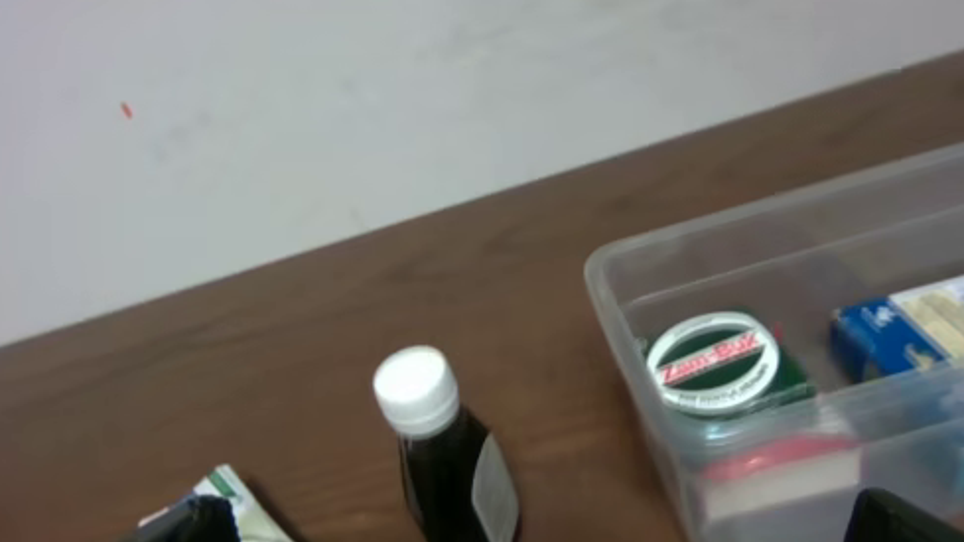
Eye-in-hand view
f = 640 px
For the white cap at (414, 383) versus the bottle in the camera frame, the vertical direction is up.
The gripper lines up with the white cap at (414, 383) by moving to the left.
Side of the bottle the gripper is on (as seen in the image): right
